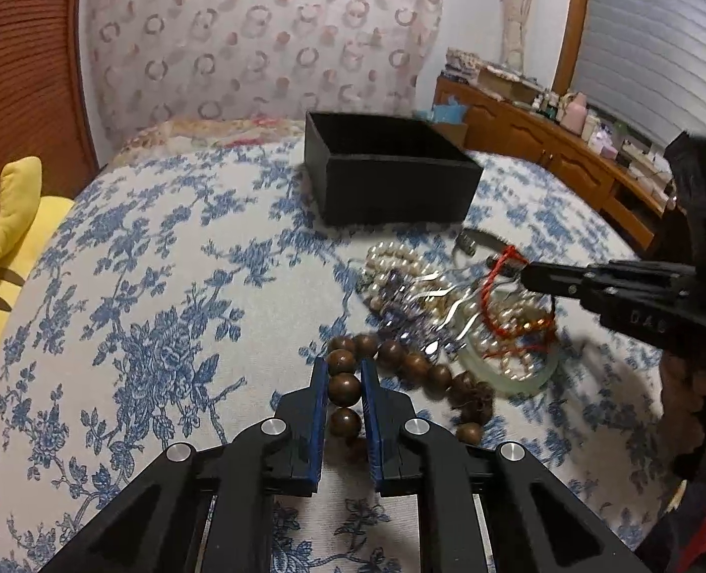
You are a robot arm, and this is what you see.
Estimate the camera's range to the spot at pixel (305,41). around 5ft
I'd like the distance from the camera to the spot at pixel (505,56). around 5ft
The spot at pixel (431,154) or the spot at pixel (529,123): which one is nearer the camera? the spot at pixel (431,154)
Work out how far the spot at pixel (199,95) is from the camera's viewpoint. around 5ft
Measure the straight-line distance from the spot at pixel (505,56) to the spot at pixel (305,41). around 4ft
